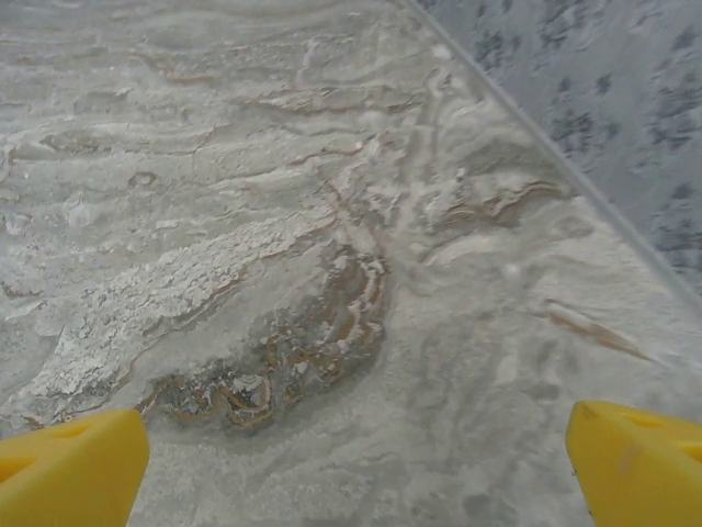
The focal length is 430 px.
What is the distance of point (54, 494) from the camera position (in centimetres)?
6.7

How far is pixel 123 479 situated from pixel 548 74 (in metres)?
0.369

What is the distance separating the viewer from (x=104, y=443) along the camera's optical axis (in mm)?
80

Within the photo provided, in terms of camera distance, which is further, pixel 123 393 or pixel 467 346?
pixel 467 346

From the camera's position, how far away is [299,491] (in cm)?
15.6

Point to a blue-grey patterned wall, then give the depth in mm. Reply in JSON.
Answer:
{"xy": [614, 99], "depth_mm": 287}

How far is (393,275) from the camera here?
21.0cm

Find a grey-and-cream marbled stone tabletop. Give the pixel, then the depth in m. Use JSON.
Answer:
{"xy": [219, 165], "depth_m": 0.243}

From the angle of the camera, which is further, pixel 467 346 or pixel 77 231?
pixel 77 231

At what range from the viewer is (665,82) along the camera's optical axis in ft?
0.837

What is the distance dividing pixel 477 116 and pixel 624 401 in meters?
0.189

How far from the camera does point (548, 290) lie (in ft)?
0.693

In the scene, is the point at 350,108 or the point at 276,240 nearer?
the point at 276,240

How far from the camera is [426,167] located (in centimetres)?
25.3

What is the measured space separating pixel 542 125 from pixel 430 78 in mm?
113

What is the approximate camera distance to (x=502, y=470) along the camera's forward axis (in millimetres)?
164

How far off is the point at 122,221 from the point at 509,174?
0.217 metres

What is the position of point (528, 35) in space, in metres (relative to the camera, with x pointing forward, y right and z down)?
(0.338, 0.140, -0.182)

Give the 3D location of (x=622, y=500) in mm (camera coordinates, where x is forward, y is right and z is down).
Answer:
(77, 49, 43)
